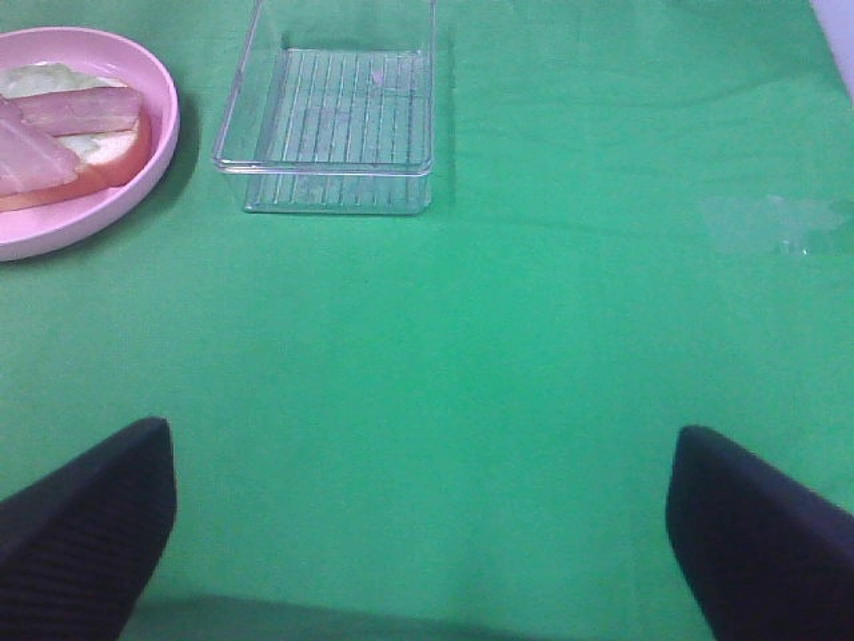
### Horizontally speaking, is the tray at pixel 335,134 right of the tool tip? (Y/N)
N.

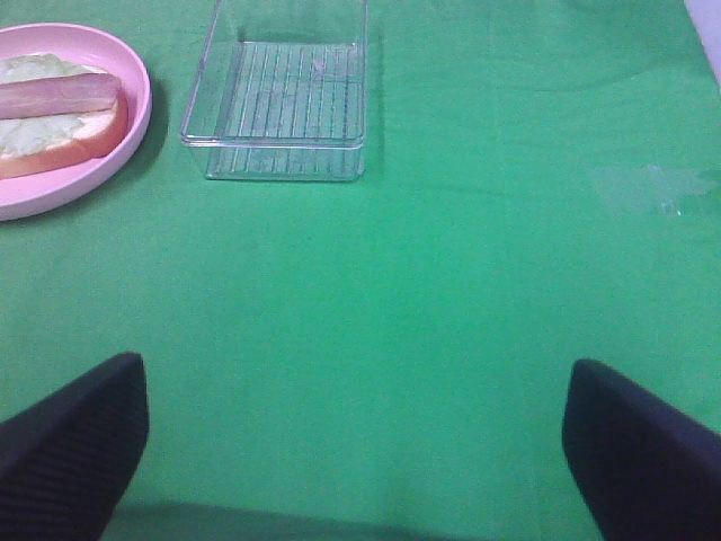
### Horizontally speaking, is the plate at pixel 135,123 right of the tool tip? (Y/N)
N.

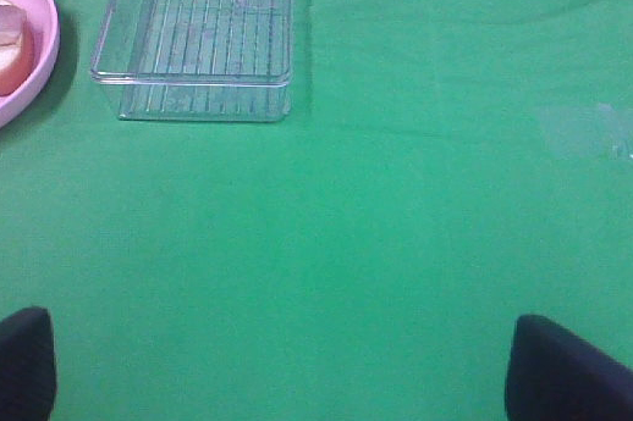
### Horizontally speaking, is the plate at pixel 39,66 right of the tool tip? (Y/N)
N.

